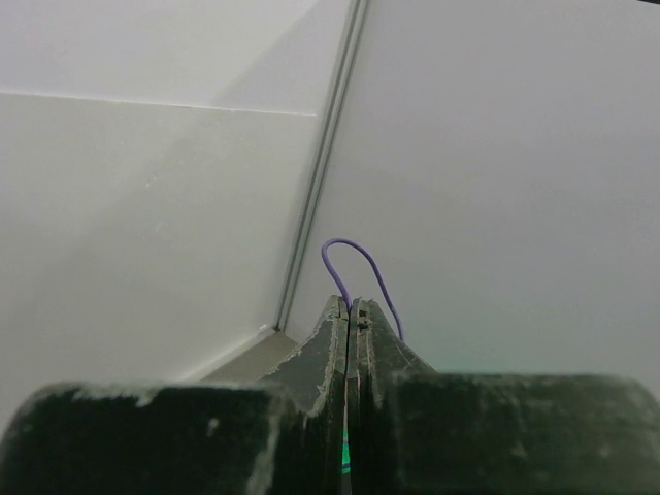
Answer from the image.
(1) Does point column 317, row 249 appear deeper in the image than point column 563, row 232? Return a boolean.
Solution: true
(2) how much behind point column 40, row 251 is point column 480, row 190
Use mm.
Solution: 297 mm
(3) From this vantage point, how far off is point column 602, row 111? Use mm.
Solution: 757 mm
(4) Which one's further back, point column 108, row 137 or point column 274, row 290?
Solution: point column 274, row 290
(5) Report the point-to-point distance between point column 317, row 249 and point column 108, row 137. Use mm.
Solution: 615 mm
